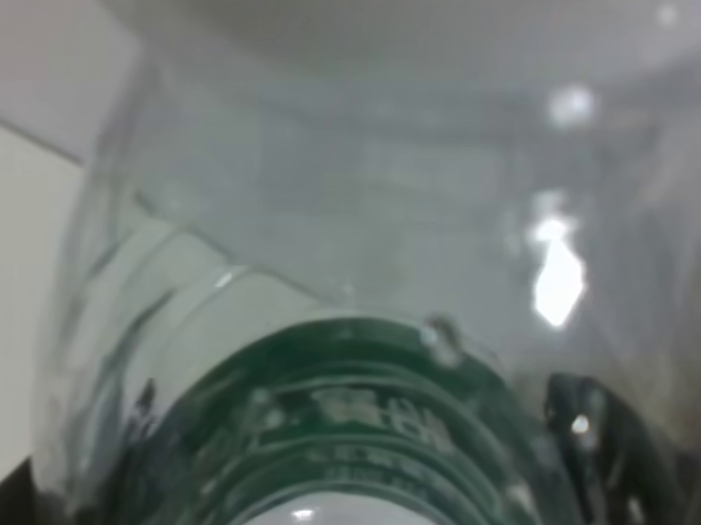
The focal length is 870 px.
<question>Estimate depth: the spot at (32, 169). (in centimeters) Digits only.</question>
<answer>35.8</answer>
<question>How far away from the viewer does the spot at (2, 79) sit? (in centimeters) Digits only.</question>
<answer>35.8</answer>
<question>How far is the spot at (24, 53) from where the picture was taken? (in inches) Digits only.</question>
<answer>14.3</answer>
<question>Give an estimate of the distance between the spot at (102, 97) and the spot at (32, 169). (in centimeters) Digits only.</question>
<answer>4.8</answer>
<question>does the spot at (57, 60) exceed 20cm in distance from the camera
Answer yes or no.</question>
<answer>Yes.</answer>
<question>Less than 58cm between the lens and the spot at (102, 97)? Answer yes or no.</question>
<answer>Yes.</answer>
